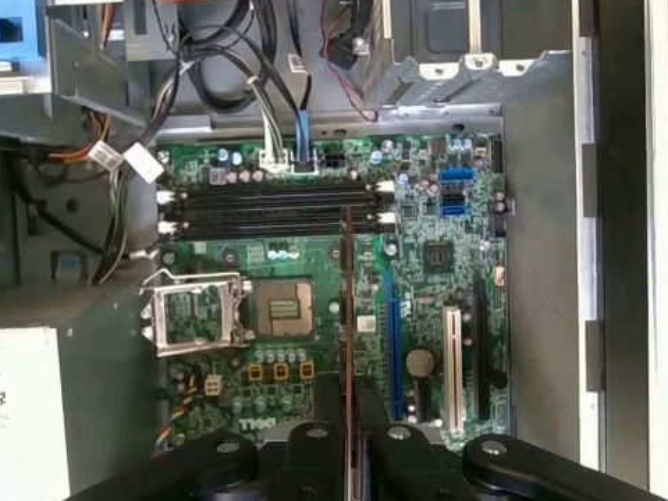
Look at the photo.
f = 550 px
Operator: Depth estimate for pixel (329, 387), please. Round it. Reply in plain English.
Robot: 0.15 m.
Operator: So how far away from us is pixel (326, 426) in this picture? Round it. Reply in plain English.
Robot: About 0.12 m from the camera.
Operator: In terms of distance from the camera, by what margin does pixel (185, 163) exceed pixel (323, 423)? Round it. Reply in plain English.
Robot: That's about 0.26 m.
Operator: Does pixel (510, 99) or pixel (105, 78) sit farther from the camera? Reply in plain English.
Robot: Pixel (510, 99) is the more distant one.
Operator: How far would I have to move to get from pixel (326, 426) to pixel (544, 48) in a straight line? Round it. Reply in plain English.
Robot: I get 0.27 m.
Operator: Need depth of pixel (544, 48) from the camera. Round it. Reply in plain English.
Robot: Around 0.31 m.
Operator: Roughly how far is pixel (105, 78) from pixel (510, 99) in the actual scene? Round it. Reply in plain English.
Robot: Roughly 0.25 m in a straight line.
